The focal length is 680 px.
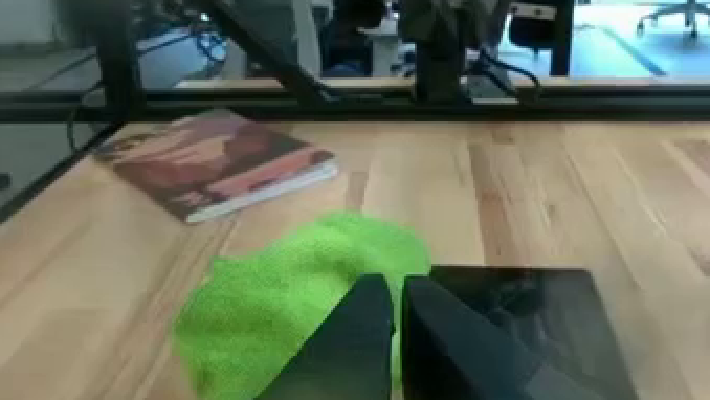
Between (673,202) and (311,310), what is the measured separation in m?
0.36

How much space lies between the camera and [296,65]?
78.8 centimetres

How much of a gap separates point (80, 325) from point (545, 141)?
1.524 ft

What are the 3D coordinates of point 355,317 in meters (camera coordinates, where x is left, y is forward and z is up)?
(0.000, 0.094, -0.016)

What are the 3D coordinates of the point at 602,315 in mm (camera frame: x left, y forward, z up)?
(-146, 406, -68)

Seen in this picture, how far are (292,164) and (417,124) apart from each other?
0.17 metres

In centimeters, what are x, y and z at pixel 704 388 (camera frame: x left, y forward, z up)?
(-17.7, 34.8, -9.5)

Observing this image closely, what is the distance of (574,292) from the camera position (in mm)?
431

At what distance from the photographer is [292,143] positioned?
69.1 centimetres

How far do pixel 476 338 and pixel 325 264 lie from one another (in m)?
0.26

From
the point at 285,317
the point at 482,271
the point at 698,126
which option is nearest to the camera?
the point at 285,317

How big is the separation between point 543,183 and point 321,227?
0.28 metres

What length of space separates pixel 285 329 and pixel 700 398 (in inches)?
8.25

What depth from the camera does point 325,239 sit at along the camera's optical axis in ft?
1.16

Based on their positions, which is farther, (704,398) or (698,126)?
(698,126)

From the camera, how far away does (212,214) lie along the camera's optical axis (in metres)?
0.56

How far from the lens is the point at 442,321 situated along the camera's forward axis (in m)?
0.10

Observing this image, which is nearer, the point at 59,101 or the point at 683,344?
the point at 683,344

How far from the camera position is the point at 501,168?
0.62 metres

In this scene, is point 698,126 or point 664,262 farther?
point 698,126

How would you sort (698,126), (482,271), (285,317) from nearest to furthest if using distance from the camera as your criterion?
(285,317) < (482,271) < (698,126)

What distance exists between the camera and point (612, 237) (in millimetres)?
496

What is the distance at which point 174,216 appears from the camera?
564 mm
